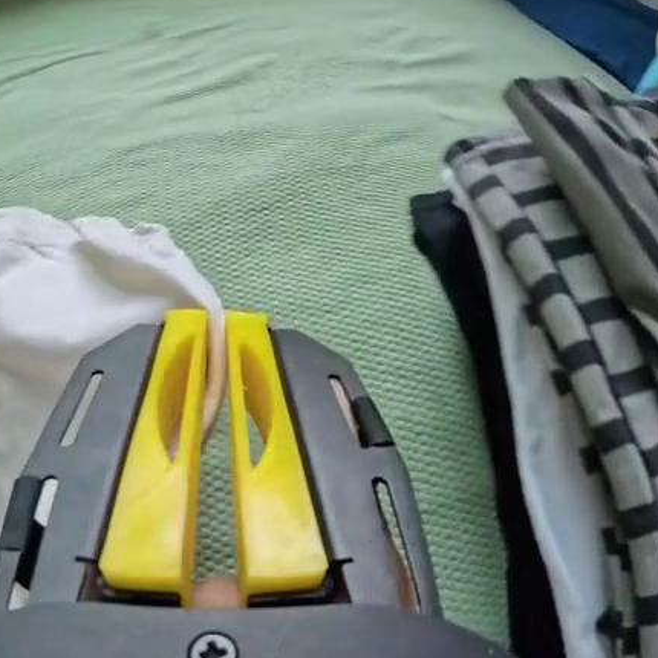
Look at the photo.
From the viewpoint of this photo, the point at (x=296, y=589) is 61 millimeters away.
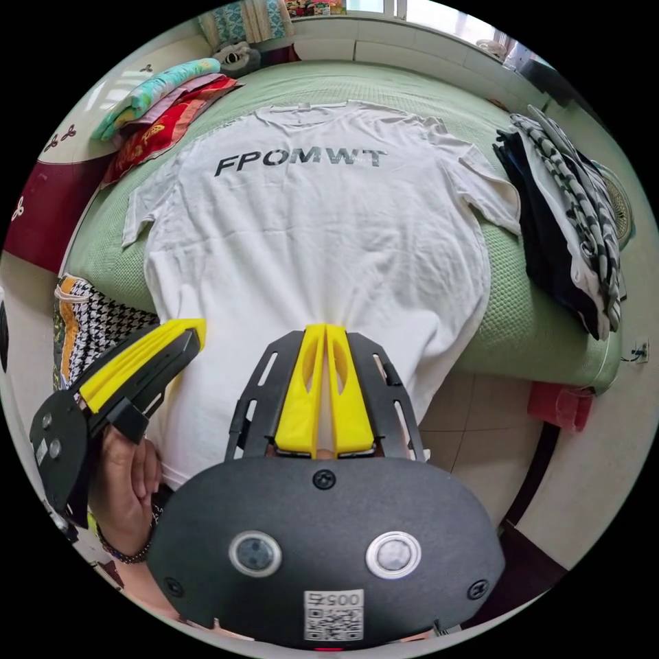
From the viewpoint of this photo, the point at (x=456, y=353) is 206 millimeters away.
